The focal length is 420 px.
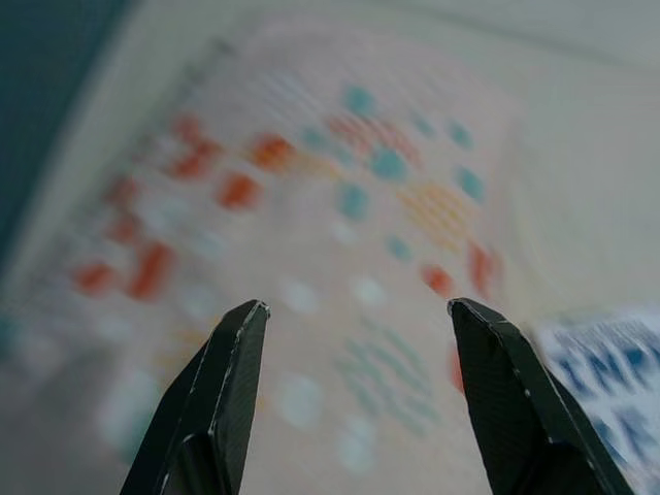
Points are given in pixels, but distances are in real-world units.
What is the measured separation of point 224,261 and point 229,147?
100mm

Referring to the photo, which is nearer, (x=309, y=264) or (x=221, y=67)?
(x=309, y=264)

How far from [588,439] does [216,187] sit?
0.26 m

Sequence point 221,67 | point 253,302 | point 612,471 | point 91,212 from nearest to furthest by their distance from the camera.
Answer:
point 612,471
point 253,302
point 91,212
point 221,67

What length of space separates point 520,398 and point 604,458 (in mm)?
15

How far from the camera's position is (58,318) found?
23.0 centimetres

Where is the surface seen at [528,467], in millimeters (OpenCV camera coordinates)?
(34, 39, 72)

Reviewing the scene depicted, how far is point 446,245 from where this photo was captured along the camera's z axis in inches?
11.74

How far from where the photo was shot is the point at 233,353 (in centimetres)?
8.6

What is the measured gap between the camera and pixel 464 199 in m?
0.34

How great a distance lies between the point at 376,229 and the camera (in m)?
0.29

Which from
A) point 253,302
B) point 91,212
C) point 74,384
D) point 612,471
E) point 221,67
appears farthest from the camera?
point 221,67

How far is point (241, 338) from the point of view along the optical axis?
0.299 feet

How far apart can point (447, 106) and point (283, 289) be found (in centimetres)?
27.0

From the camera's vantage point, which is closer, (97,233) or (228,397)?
(228,397)

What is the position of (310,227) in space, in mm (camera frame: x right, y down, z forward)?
(-15, -12, 274)

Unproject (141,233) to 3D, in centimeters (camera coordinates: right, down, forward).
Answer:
(-12.2, -0.8, 26.5)

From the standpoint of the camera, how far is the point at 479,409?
0.308 ft

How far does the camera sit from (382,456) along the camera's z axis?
21.8 centimetres

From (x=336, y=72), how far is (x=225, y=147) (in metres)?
0.14

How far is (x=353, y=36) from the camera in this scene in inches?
17.41

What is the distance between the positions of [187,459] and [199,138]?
0.932 ft
